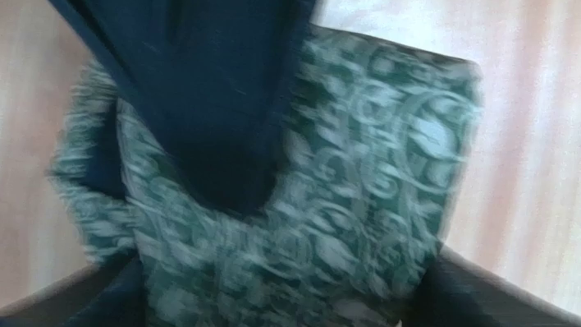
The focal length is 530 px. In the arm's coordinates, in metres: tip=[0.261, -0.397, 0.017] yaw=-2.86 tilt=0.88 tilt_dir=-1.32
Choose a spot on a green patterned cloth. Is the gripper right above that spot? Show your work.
Green patterned cloth: at (280, 283)
Where the gripper would land: (287, 230)
Error right in the picture ~ -0.003 m
Error up in the picture ~ -0.005 m
Picture right, in the arm's axes = (cos(yaw), sin(yaw)) = (cos(-2.86), sin(-2.86)) = (-0.961, -0.278)
Picture up, in the arm's axes = (-sin(yaw), cos(yaw)) = (0.278, -0.961)
Move = error right * picture right + error up * picture up = -0.003 * (-0.961, -0.278) + (-0.005) * (0.278, -0.961) = (0.001, 0.006) m
Target = tip + move = (0.261, -0.397) + (0.001, 0.006) = (0.262, -0.391) m
Distance to move = sqrt(0.001**2 + 0.006**2) = 0.006 m
Lined up (within 0.02 m)? 0.006 < 0.02, so yes
